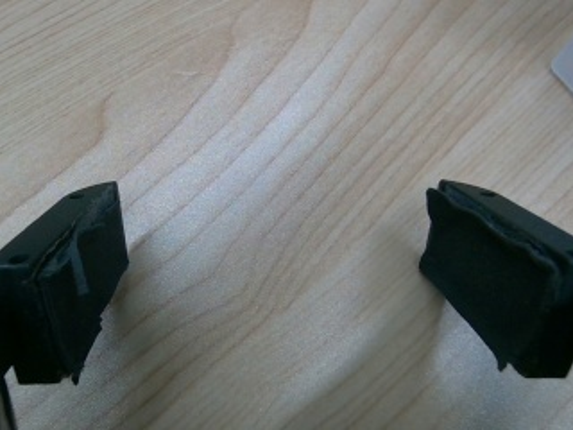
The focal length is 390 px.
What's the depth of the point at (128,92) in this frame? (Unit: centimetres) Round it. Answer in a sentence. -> Seen from the camera, the point at (128,92) lies at a depth of 12 centimetres.
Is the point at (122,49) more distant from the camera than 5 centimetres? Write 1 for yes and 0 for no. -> 1
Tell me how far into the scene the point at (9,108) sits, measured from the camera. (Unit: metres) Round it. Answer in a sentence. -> The z-distance from the camera to the point at (9,108) is 0.11 metres.
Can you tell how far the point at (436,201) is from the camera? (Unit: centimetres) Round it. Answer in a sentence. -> From the lens, the point at (436,201) is about 9 centimetres away.
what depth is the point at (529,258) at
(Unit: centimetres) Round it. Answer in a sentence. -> The z-distance from the camera to the point at (529,258) is 7 centimetres.
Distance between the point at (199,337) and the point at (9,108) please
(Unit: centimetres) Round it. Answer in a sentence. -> The point at (199,337) and the point at (9,108) are 9 centimetres apart.
